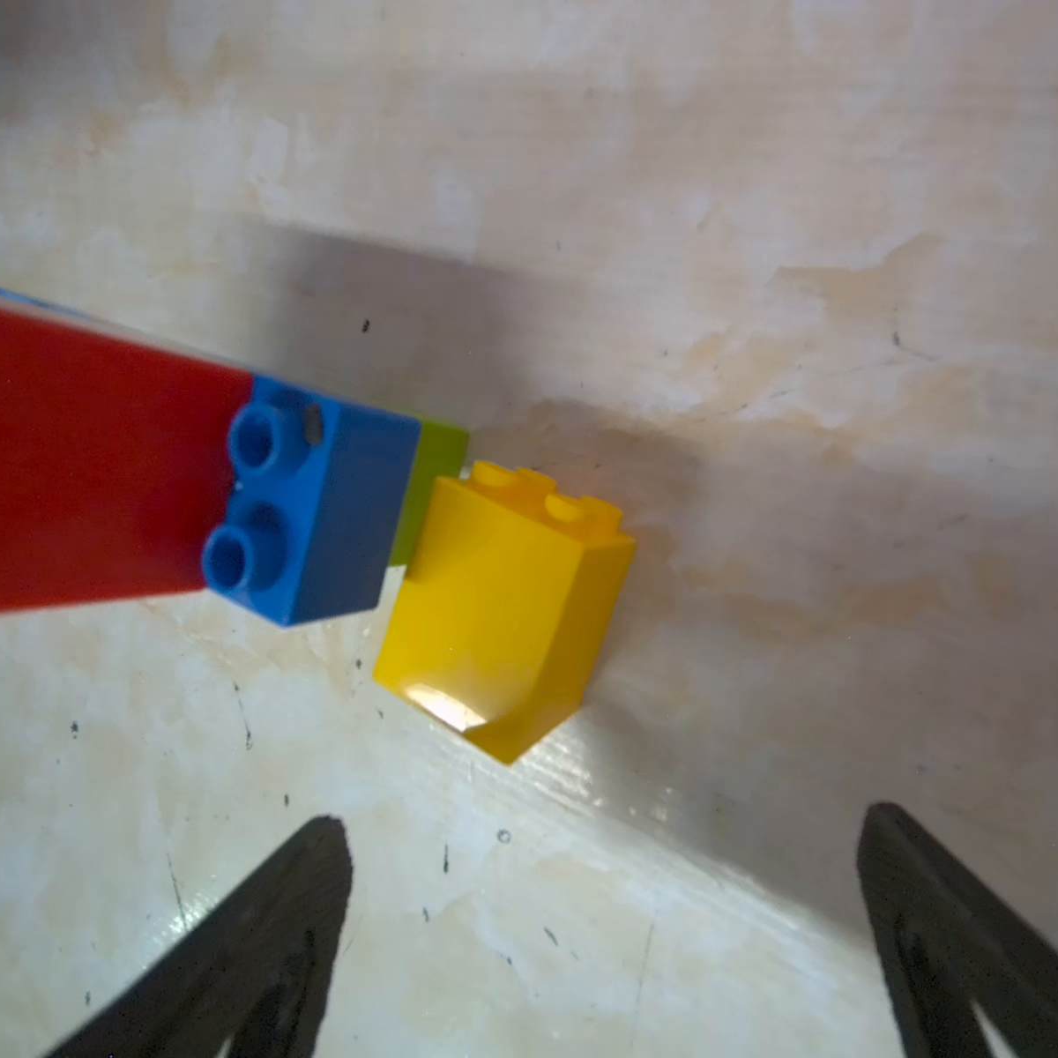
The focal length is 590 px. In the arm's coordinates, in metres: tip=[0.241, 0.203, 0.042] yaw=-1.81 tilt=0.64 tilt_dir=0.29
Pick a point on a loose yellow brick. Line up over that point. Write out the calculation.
Loose yellow brick: at (504, 603)
Where the gripper would land: (662, 777)
Gap right in the picture ≈ -0.019 m
Gap up in the picture ≈ 0.036 m
Picture right, in the arm's axes = (cos(yaw), sin(yaw)) = (cos(-1.81), sin(-1.81)) = (-0.237, -0.972)
Picture up, in the arm's axes = (-sin(yaw), cos(yaw)) = (0.972, -0.237)
Move = gap right × picture right + gap up × picture up = -0.019 × (-0.237, -0.972) + 0.036 × (0.972, -0.237) = (0.039, 0.010) m
Goal = tip + move = (0.241, 0.203) + (0.039, 0.010) = (0.280, 0.213) m
Length of the move = √(0.039² + 0.010²) = 0.040 m
Lined up to begin with (within 0.02 m)? 0.040 ≥ 0.02, so no
